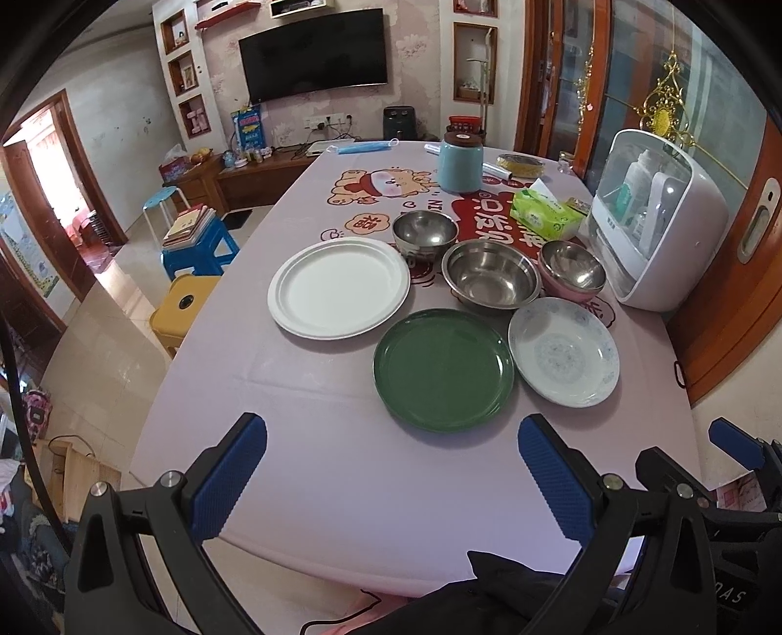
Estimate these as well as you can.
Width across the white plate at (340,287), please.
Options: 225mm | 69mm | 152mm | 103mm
225mm
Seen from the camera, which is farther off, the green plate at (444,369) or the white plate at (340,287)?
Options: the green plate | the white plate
the white plate
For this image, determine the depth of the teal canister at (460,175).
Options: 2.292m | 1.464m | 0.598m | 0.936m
0.598m
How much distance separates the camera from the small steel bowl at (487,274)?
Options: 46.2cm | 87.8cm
46.2cm
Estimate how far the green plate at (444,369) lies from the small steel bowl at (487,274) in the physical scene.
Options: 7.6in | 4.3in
7.6in
